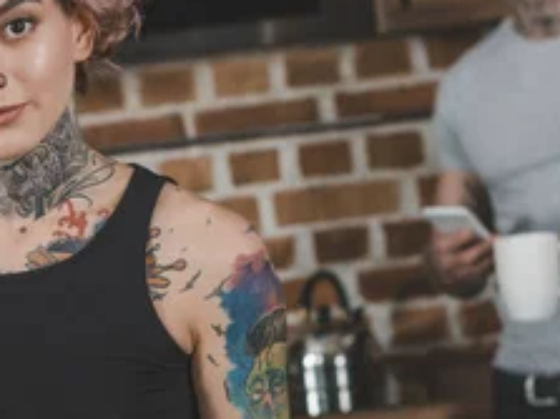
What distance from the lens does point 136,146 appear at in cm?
350

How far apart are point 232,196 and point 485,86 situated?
2.89 feet

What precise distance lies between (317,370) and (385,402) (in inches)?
8.9

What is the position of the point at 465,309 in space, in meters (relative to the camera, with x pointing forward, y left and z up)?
(3.49, -0.35, -0.19)

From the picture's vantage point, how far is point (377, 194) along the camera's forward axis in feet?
11.5

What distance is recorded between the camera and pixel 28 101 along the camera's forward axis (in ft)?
5.48

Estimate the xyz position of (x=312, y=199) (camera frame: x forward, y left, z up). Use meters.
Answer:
(3.50, -0.06, 0.02)

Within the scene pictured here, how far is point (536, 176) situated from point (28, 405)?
114 centimetres

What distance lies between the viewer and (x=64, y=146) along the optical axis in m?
1.76

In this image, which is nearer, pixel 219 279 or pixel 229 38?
pixel 219 279

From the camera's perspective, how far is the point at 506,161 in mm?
2677

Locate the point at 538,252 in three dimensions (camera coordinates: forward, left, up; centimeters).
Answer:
(238, -33, -5)

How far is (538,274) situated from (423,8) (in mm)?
976

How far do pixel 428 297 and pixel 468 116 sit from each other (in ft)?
2.61

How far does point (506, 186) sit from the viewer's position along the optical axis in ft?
8.85

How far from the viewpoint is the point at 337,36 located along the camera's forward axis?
11.3 feet

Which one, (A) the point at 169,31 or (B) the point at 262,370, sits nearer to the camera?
(B) the point at 262,370

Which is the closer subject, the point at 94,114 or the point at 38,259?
the point at 38,259

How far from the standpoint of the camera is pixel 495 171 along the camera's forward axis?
8.86ft

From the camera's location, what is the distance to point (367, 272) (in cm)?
350

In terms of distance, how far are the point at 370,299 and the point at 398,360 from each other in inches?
5.0
